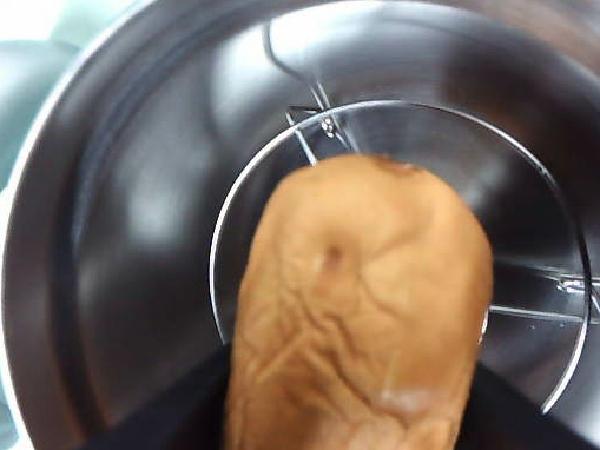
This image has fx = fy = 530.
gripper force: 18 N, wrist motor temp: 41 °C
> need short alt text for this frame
Wrinkled brown item over a metal pot
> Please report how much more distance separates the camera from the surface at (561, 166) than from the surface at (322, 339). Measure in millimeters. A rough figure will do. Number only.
88
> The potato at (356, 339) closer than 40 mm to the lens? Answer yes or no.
No.
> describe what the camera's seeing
A wrinkled orange-brown object is held close to the camera above a shiny round metal container with a wire ring inside.
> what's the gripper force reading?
The gripper force is 18 N.
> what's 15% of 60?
9
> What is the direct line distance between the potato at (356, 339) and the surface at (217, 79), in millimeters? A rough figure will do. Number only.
94
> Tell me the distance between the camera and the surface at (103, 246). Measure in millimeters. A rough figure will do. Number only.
148
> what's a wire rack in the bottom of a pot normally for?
holding food up off the base
